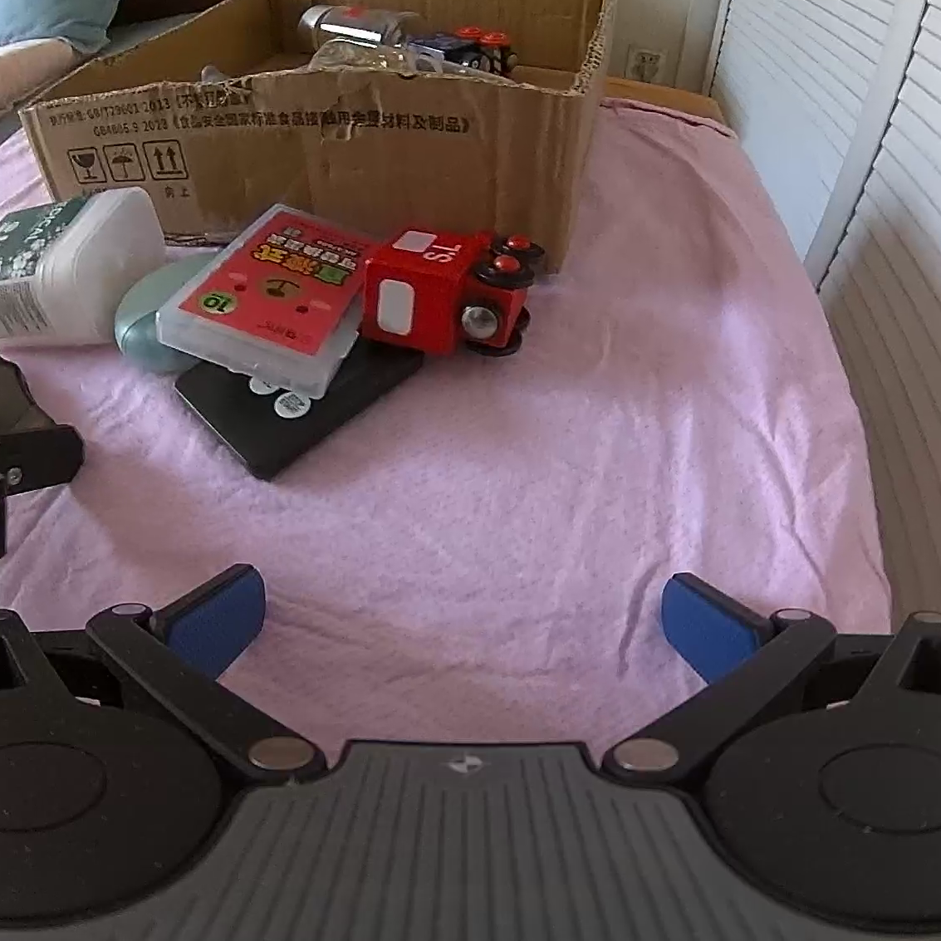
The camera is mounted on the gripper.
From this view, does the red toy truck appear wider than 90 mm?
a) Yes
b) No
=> b
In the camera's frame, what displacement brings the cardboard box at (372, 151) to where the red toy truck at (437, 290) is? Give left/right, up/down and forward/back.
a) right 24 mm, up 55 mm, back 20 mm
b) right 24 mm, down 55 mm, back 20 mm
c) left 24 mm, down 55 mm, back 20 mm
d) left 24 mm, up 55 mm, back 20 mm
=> b
